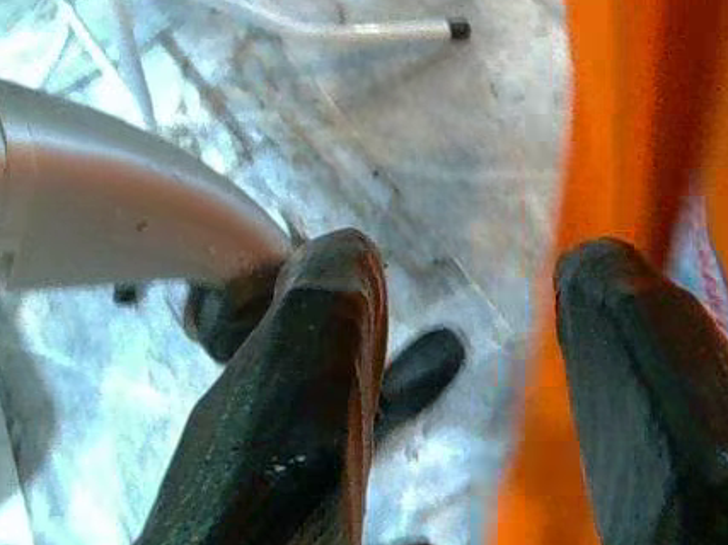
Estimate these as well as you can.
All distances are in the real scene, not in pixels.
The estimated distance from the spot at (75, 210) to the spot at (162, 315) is 644 mm.
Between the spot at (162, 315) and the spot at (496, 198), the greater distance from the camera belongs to the spot at (162, 315).
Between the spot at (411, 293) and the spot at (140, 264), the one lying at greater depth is the spot at (411, 293).
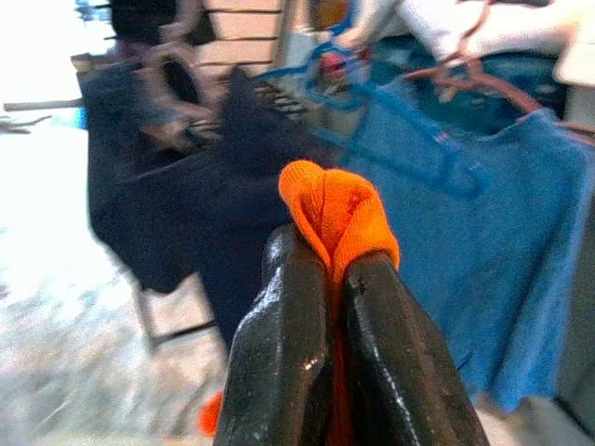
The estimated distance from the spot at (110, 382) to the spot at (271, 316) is 939 mm.
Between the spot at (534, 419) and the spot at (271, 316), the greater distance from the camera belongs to the spot at (534, 419).
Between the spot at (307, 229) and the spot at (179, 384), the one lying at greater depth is the spot at (179, 384).
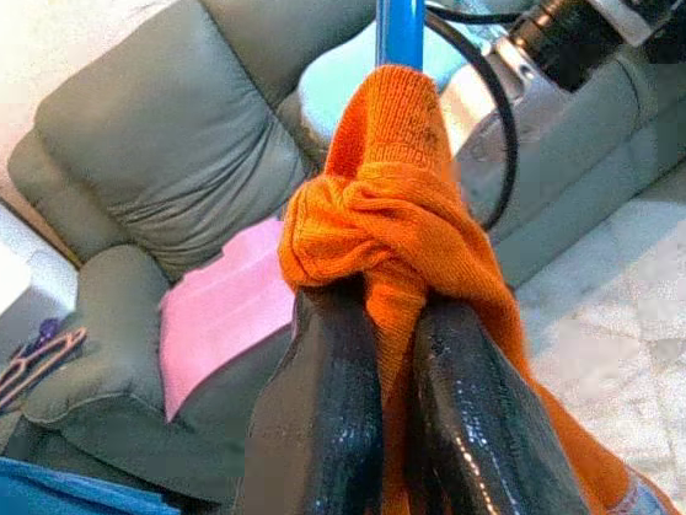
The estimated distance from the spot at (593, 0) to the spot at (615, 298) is 909 mm.
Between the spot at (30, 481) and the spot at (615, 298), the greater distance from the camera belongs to the spot at (615, 298).
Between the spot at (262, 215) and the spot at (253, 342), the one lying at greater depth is the spot at (262, 215).
